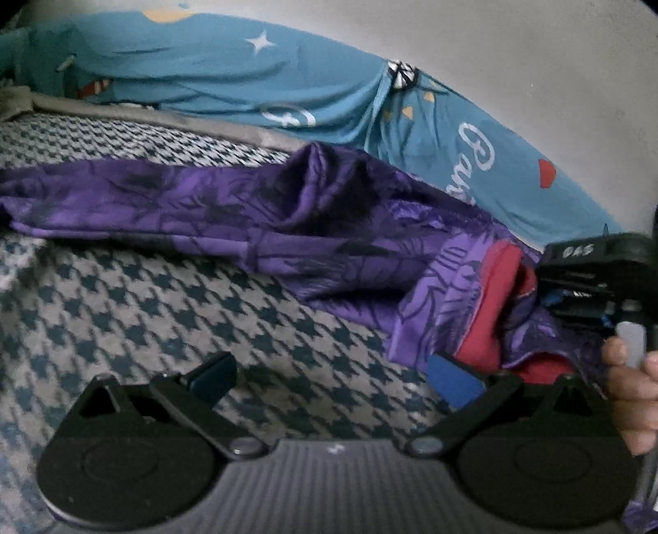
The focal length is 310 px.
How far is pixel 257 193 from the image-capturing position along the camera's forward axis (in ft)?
0.755

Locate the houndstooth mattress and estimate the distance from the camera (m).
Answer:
[205,312], 0.173 m

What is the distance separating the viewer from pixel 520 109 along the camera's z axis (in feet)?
1.463

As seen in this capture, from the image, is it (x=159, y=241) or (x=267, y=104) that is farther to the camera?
(x=267, y=104)

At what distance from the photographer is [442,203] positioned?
36.1 cm

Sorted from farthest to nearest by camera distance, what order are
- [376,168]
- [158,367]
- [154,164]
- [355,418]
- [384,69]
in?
[384,69] → [376,168] → [154,164] → [355,418] → [158,367]

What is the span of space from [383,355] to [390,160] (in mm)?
309

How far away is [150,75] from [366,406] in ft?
1.604

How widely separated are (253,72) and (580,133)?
0.671m

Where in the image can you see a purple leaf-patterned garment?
[329, 229]

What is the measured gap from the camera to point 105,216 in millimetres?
170

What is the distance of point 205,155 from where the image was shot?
0.294 meters

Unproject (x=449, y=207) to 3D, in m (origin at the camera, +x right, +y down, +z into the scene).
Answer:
(0.145, -0.096, 0.366)

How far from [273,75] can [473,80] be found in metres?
0.350

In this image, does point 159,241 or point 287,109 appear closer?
point 159,241

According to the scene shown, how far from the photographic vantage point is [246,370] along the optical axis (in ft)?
0.515

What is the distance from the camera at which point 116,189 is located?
19.5 centimetres

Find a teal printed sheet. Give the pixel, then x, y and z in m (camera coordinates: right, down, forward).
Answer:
[288,81], at (-0.065, -0.272, 0.349)

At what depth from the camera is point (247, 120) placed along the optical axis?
1.192 ft

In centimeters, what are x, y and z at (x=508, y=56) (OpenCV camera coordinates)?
(31.6, -41.5, 38.0)
